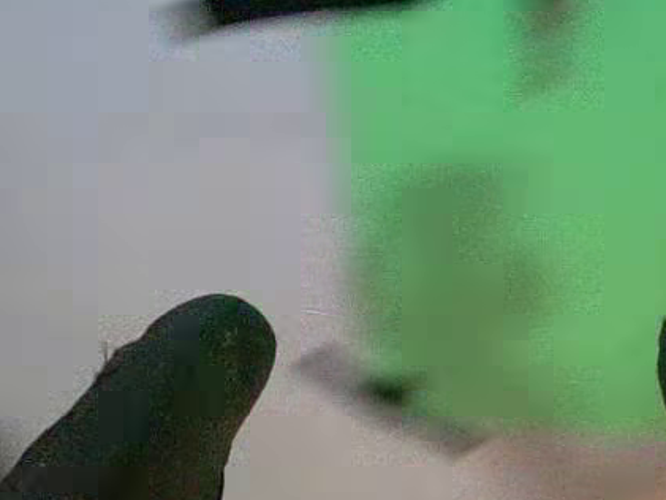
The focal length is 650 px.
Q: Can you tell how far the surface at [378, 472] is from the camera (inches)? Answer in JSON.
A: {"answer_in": 17.2}
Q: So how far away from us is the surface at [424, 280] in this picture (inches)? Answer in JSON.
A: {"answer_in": 13.2}
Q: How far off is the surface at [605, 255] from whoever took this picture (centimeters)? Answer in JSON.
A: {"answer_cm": 29.5}
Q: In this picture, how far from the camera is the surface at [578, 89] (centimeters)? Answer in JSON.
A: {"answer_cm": 25.8}
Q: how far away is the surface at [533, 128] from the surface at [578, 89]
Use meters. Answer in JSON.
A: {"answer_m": 0.024}
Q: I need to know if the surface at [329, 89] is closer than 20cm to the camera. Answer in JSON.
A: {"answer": false}
